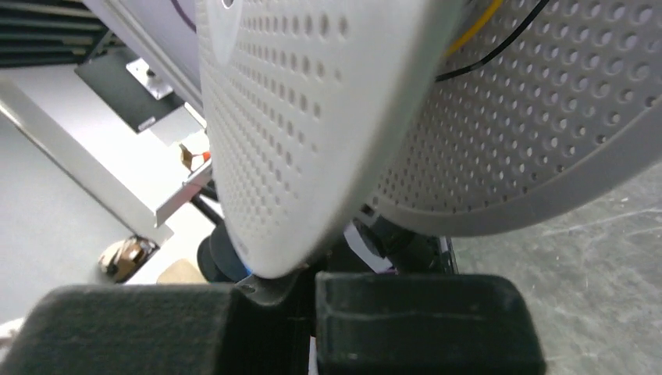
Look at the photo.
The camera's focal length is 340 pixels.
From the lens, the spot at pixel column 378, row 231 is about 0.45 m away.
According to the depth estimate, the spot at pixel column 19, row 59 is 2.92 m from the camera.
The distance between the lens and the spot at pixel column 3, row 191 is 2.54 m.
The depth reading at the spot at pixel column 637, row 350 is 0.27 m.
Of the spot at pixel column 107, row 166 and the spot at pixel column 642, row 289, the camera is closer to the spot at pixel column 642, row 289.
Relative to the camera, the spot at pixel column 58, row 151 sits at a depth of 3.03 m.
